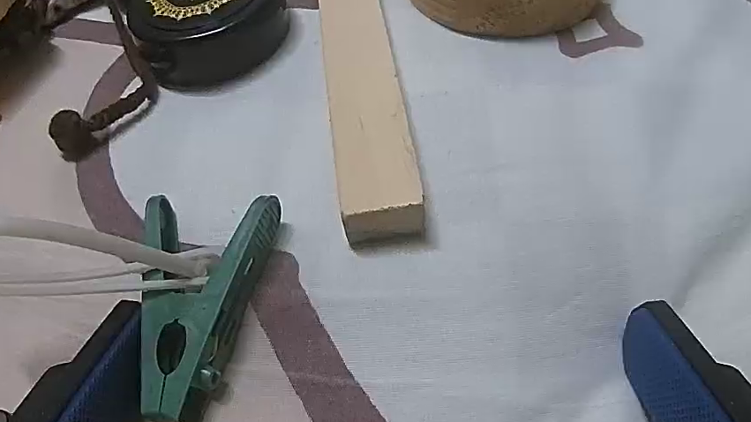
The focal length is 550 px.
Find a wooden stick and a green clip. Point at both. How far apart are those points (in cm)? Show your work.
Wooden stick: pixel (370, 101), depth ~ 12.4 cm
Green clip: pixel (206, 321), depth ~ 9.5 cm
Offset across the image ~ 5.3 cm
Depth offset = 12.4 - 9.5 = 2.9 cm
Total distance = sqrt(offset across the image**2 + depth offset**2) = sqrt(5.3**2 + 2.9**2) = 6.0 cm
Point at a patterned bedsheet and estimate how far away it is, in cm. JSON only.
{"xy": [657, 118], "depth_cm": 12.7}
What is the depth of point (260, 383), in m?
0.094
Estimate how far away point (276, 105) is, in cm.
14.0
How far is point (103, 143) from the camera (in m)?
0.133
